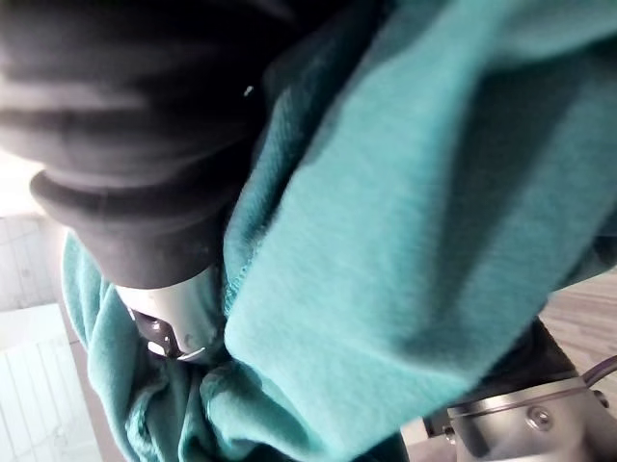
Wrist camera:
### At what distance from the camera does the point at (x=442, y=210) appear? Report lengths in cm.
6.5 centimetres

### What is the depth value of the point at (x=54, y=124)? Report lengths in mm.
72 millimetres

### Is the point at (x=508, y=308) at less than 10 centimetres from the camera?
Yes

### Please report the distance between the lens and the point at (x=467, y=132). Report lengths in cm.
6.3 centimetres

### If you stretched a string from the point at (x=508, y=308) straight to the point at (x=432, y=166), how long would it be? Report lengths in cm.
3.6 centimetres

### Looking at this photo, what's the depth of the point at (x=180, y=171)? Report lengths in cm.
7.1 centimetres

